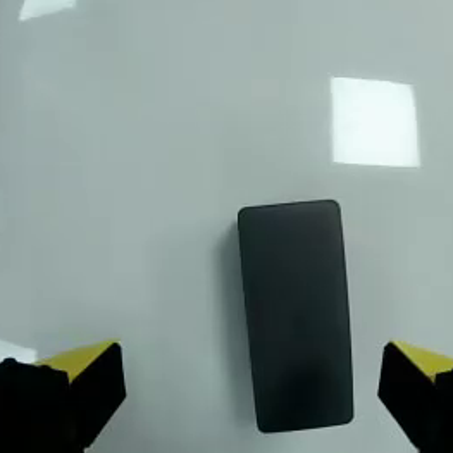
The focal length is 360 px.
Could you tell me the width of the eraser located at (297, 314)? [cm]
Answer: 4.5
